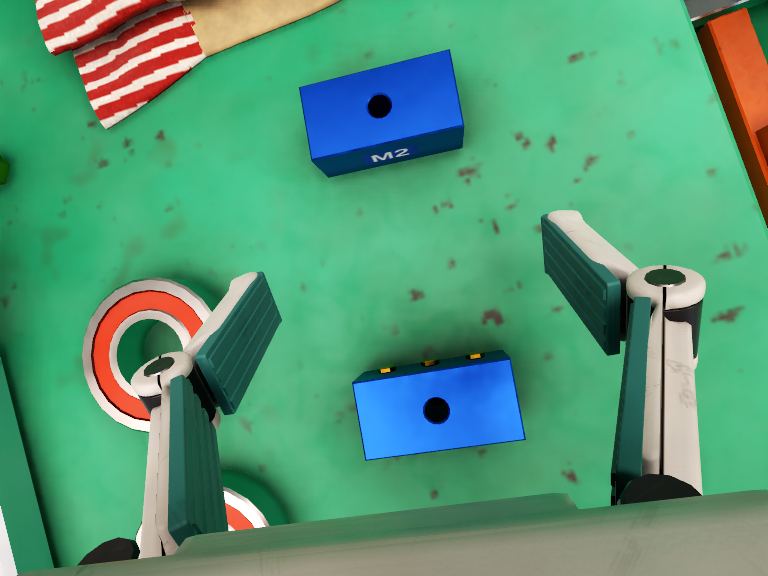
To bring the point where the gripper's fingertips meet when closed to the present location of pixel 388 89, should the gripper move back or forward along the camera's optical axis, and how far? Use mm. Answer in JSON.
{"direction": "forward", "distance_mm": 56}

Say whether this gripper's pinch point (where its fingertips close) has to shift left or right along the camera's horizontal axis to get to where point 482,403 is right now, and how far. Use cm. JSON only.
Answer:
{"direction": "right", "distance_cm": 4.1}

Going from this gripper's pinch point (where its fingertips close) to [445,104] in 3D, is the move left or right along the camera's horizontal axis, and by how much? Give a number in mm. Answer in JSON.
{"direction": "right", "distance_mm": 24}

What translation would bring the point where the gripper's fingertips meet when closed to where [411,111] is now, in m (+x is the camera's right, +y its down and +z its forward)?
(0.007, -0.087, 0.055)

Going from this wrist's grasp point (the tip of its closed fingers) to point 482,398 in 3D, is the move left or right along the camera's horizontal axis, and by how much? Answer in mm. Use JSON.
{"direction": "right", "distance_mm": 41}

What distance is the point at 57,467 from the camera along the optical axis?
0.955ft

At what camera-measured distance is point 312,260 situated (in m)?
0.269

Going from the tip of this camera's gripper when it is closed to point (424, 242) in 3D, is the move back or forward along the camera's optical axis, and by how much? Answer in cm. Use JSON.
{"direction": "forward", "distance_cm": 8.7}

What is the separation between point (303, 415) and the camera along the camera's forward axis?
268 millimetres

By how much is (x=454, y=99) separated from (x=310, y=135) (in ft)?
0.248

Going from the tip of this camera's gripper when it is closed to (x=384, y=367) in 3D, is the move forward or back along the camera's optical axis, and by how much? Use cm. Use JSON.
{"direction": "forward", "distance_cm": 6.9}

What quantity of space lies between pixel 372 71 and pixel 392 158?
0.148 ft

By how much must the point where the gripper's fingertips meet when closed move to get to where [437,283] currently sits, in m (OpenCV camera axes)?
(0.024, -0.001, 0.086)

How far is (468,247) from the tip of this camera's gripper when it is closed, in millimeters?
96

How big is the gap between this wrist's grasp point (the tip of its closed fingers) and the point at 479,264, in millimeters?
96

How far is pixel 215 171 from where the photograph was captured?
0.916 feet

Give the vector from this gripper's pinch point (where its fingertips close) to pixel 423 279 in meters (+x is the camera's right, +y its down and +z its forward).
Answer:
(0.016, -0.003, 0.087)

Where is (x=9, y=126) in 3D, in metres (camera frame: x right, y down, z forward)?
(-0.251, -0.108, 0.301)

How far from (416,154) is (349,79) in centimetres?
5.3

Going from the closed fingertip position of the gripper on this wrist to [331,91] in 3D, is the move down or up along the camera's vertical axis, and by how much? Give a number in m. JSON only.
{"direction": "up", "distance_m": 0.100}
